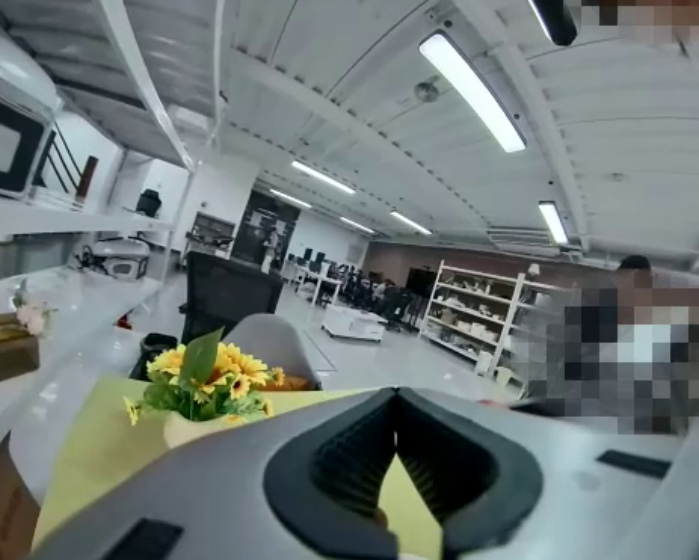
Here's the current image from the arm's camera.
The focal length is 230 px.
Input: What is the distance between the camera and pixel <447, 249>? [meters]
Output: 4.822 m
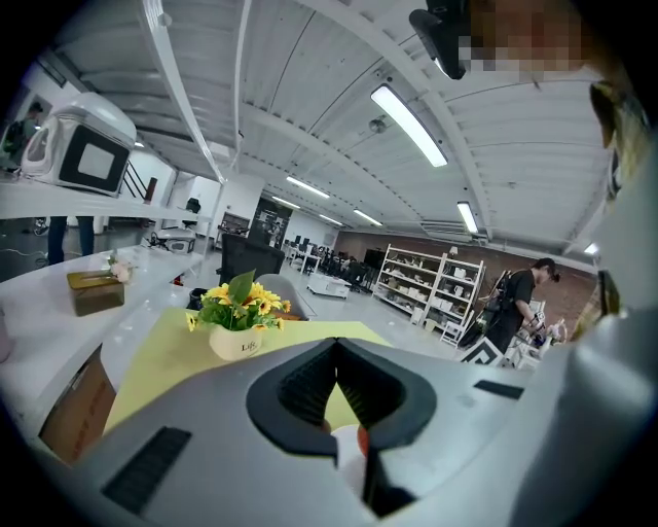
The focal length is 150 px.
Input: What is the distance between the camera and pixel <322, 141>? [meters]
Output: 2.398 m
